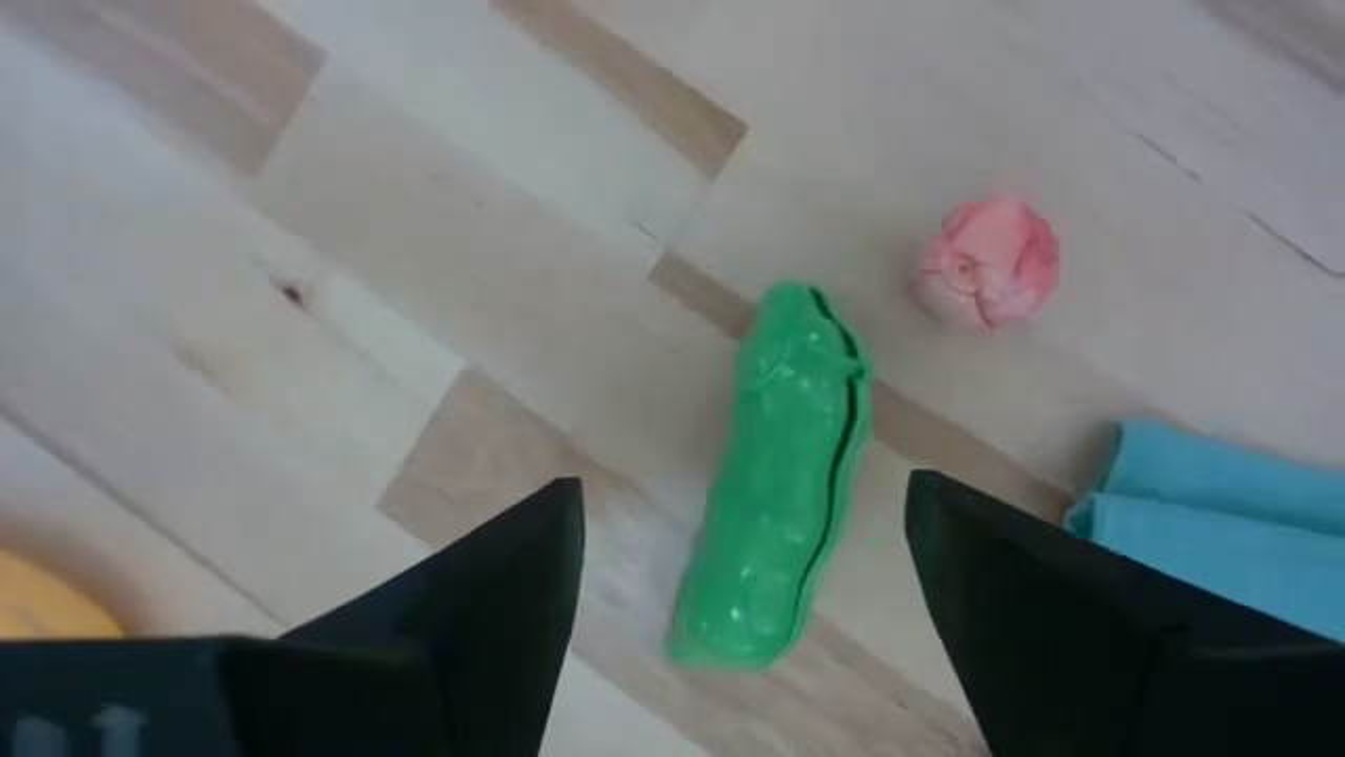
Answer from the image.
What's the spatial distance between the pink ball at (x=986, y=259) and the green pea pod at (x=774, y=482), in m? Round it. 0.06 m.
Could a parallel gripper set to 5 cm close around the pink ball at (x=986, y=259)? Yes.
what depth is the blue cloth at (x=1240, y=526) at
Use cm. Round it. 14 cm.
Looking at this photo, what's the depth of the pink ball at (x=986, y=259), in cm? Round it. 14 cm.
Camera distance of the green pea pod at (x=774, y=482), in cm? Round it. 14 cm.
